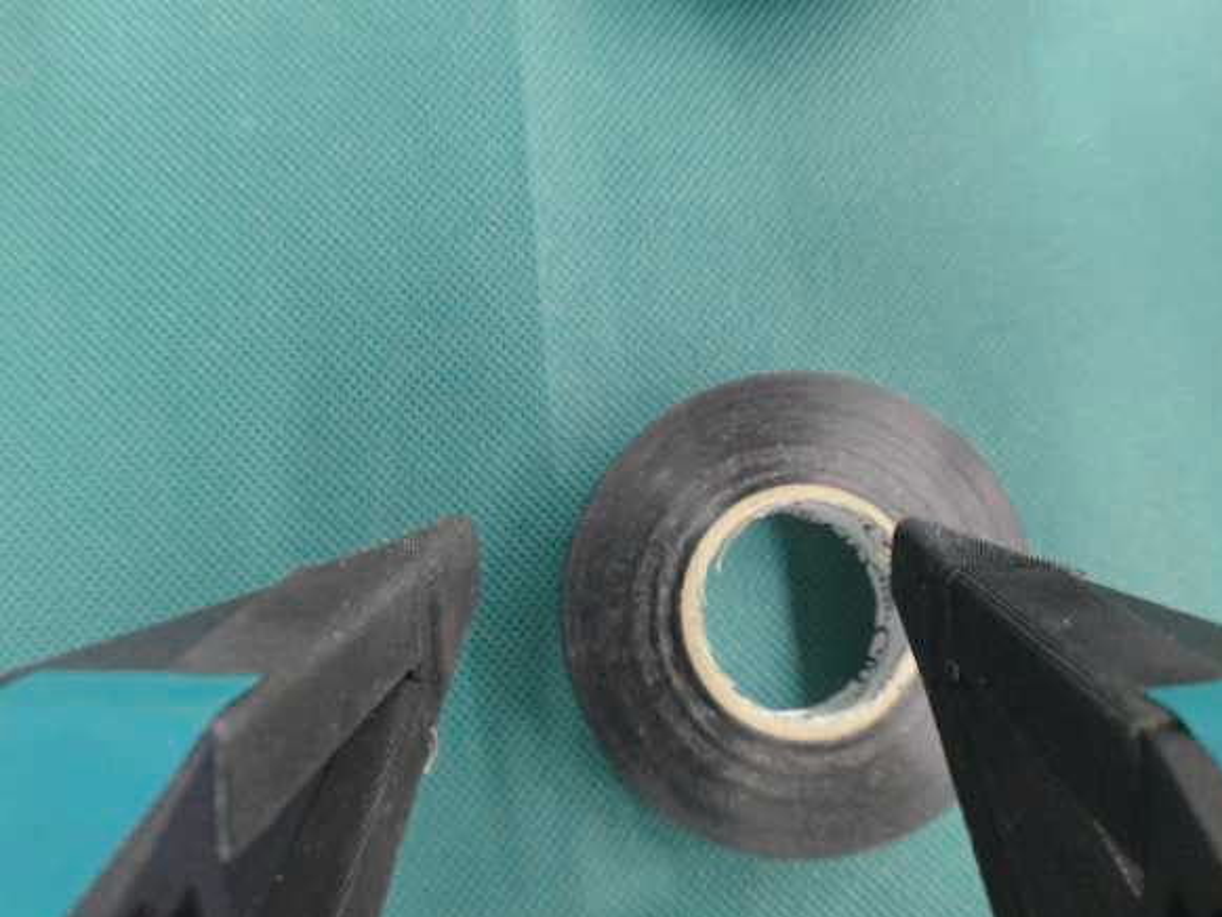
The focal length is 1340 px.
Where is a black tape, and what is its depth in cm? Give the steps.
Position in the image: (838, 777)
Edge pixels: (714, 838), (845, 379)
Apparent size = sqrt((845 - 714)**2 + (838 - 379)**2) = 477 px
True size ~ 7.0 cm
Distance = focal length * true size / apparent size = 1340 * 7.0 / 477 = 19.7 cm
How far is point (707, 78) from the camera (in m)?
0.223
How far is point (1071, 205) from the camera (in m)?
0.229
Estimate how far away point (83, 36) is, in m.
0.210
